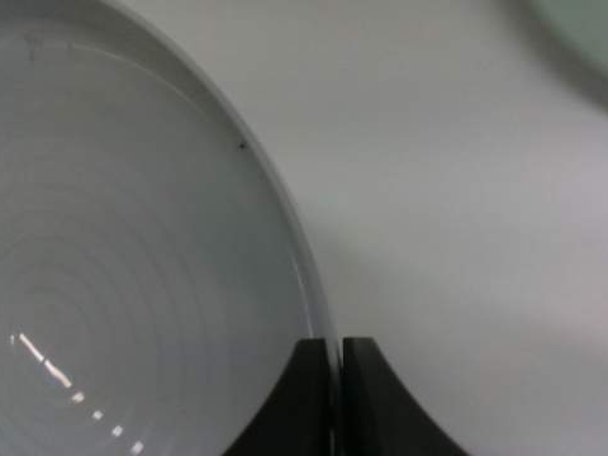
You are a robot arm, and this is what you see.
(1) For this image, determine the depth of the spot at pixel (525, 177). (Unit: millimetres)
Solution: 210 millimetres
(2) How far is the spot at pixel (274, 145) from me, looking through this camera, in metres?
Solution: 0.234 metres
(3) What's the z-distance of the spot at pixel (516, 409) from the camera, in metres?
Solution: 0.203 metres
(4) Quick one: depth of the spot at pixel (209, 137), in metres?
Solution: 0.138 metres
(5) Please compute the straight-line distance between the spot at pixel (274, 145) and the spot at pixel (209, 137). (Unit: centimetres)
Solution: 9.7 centimetres
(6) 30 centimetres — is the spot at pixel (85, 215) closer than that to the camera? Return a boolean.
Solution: True
